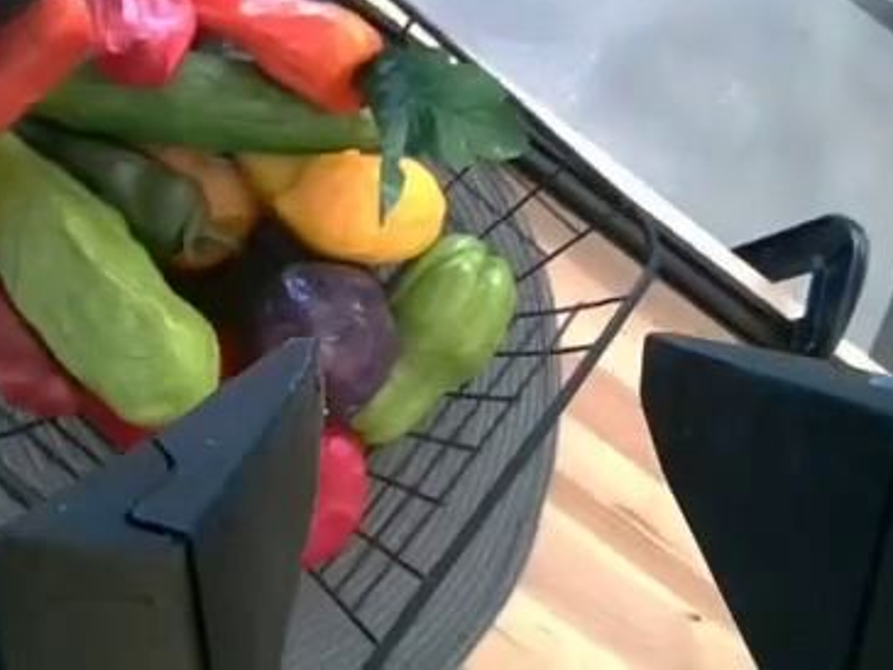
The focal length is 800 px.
Prompt: From the camera's perspective, if the gripper moves sideways to knock the orange toy carrot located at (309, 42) aside, is the gripper side closest to the orange toy carrot its left or right?
Response: left

Prompt: If a loop walks image rows from top to bottom, which of the orange toy carrot or the dark purple eggplant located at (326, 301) does it hit last?
Response: the dark purple eggplant

Prompt: Measuring distance in pixels from the image's bottom edge, which of the cucumber or the dark purple eggplant is closer?
Response: the dark purple eggplant

Prompt: Would a gripper entering from the left border of the photo reach the cucumber sooner than one entering from the right border?
Response: yes

